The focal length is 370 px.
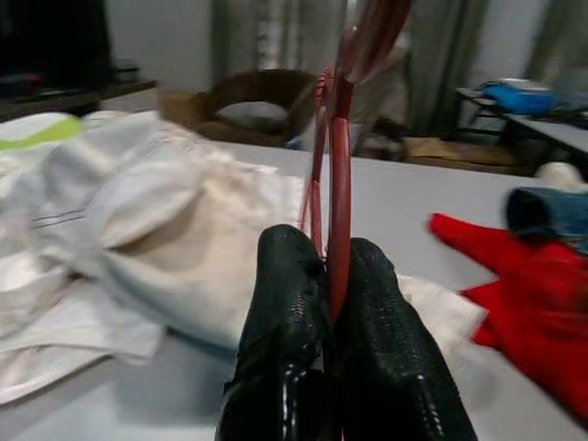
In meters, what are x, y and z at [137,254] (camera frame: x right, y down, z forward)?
(-0.110, 0.026, 0.260)

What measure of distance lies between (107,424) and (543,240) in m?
0.419

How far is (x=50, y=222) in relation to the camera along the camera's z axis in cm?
29.1

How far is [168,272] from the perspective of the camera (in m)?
0.259

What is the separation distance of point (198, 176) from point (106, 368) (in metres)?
0.169

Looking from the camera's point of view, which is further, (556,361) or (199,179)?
(199,179)

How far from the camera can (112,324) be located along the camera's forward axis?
26.1 centimetres

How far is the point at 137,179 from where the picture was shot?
296mm

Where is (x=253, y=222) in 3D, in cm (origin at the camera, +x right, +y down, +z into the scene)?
(-4.2, 0.5, 38.5)

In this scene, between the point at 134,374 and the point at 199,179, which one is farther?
the point at 199,179

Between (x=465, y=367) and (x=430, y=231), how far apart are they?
0.750 ft

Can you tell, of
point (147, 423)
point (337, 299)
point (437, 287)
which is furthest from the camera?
point (437, 287)

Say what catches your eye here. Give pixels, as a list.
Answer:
- thin dark-red wire hanger (334, 138)

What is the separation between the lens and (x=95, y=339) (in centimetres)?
25.0

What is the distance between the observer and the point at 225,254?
336 mm

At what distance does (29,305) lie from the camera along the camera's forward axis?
26.1 cm

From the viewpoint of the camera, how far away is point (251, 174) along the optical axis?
509mm
